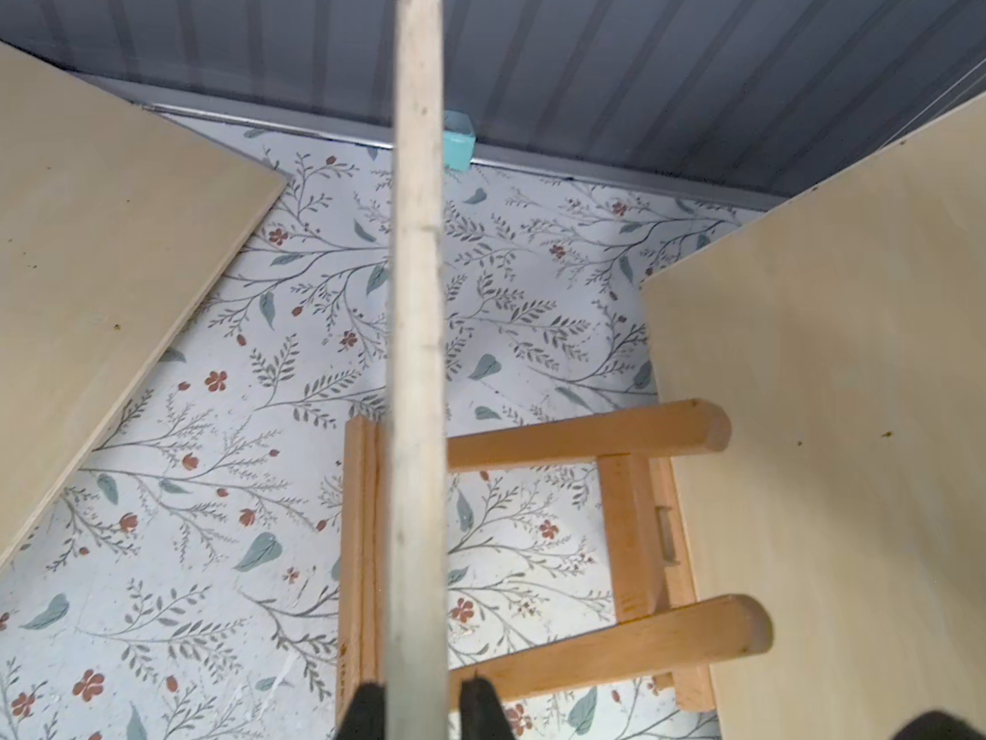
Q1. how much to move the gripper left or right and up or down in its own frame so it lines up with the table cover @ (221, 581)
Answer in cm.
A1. left by 13.4 / down by 20.1

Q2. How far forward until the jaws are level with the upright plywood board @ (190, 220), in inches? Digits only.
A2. 15.4

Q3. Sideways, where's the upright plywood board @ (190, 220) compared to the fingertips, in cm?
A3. left by 17.8

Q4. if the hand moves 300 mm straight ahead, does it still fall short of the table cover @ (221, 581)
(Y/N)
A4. N

